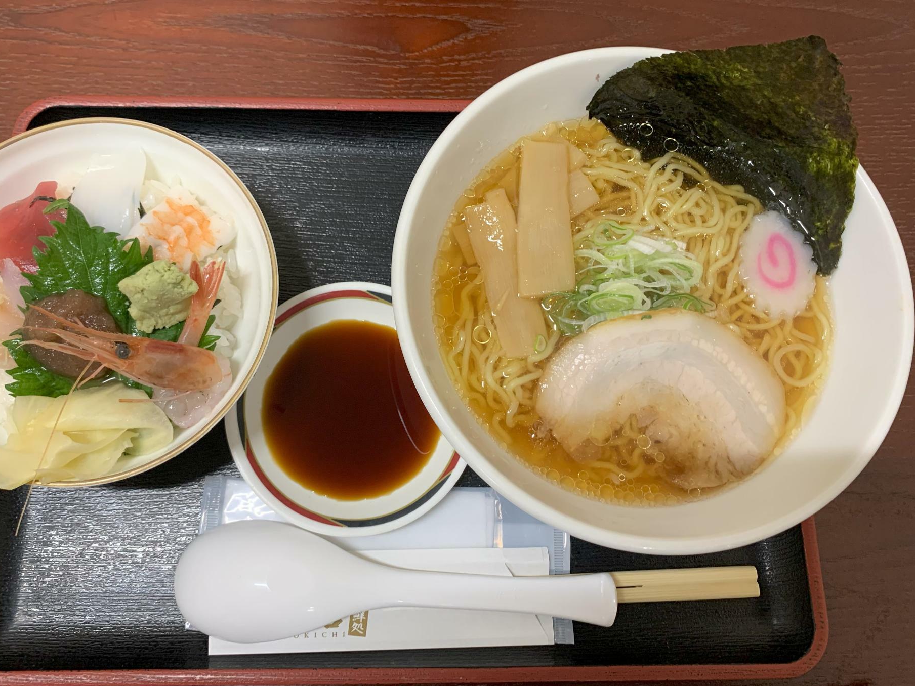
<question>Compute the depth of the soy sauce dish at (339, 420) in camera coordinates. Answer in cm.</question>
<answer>Roughly 28.6 cm from the viewpoint.</answer>
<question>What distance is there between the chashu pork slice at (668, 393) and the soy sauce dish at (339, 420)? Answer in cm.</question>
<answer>~13.4 cm</answer>
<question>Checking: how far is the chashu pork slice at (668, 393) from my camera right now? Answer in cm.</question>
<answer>The depth is 23.7 cm.</answer>
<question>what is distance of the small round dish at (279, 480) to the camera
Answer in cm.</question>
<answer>That's 26.8 cm.</answer>
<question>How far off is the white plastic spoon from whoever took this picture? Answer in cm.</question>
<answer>Looks like 24.5 cm.</answer>
